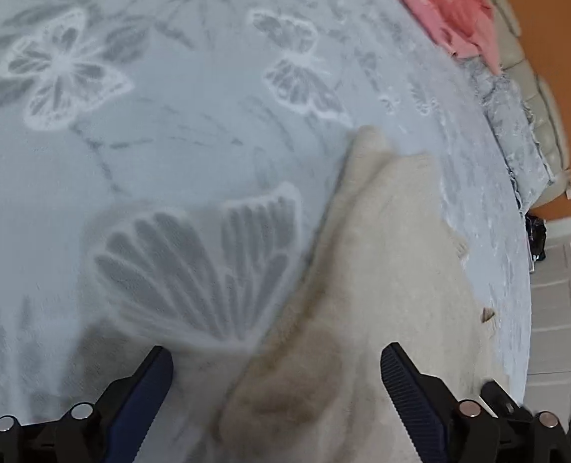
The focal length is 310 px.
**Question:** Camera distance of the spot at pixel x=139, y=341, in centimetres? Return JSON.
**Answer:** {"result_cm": 10.7}

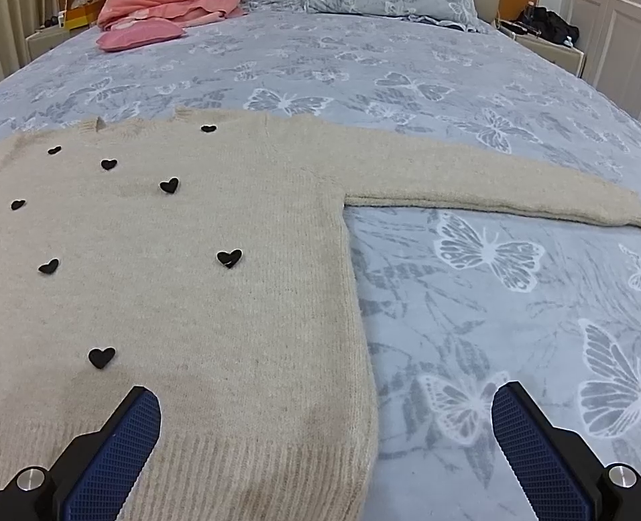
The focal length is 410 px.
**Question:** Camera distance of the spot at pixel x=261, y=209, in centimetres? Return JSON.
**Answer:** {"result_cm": 37.6}

